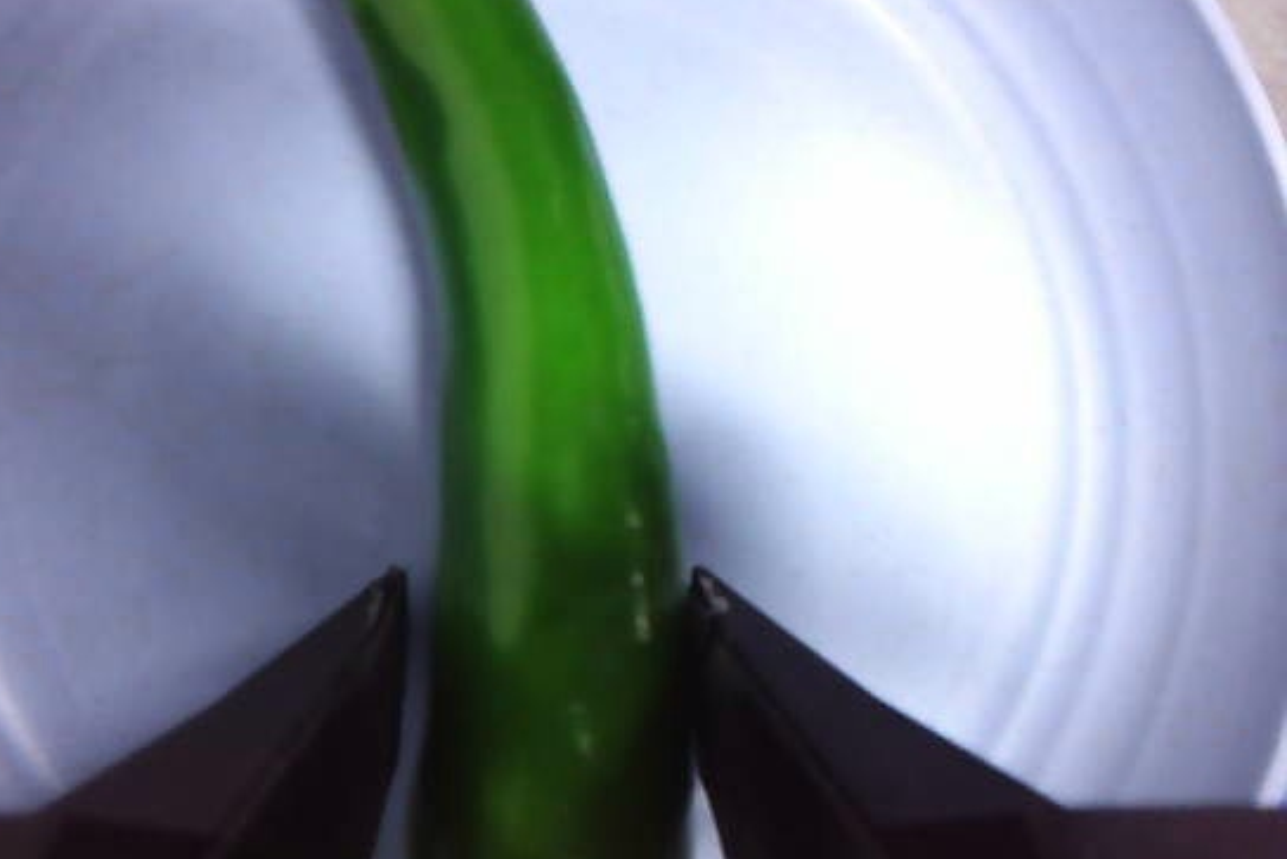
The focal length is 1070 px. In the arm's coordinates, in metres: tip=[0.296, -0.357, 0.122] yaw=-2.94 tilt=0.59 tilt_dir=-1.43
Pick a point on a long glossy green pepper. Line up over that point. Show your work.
Long glossy green pepper: pixel (547, 838)
Going straight down, the gripper lands at: (547, 606)
Offset right in the picture ≈ 0.000 m
Offset up in the picture ≈ -0.025 m
Picture right, in the arm's axes = (cos(yaw), sin(yaw)) = (cos(-2.94), sin(-2.94)) = (-0.980, -0.200)
Picture up, in the arm's axes = (-sin(yaw), cos(yaw)) = (0.200, -0.980)
Move = offset right · picture right + offset up · picture up = 0.000 · (-0.980, -0.200) + (-0.025) · (0.200, -0.980) = (-0.005, 0.025) m
Target = tip + move = (0.296, -0.357) + (-0.005, 0.025) = (0.291, -0.332) m
Length of the move = √((-0.005)² + 0.025²) = 0.025 m
Lined up to begin with (within 0.02 m)? 0.025 ≥ 0.02, so no
